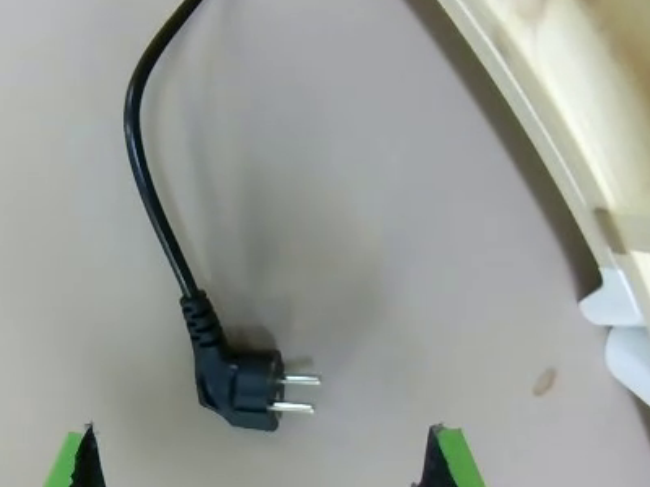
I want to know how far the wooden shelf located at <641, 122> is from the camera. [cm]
20.5
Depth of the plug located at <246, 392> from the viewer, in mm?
239
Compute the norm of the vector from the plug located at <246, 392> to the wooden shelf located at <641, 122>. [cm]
19.4
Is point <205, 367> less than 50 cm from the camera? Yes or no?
Yes
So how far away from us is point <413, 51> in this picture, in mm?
266
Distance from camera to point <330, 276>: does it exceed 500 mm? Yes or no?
No
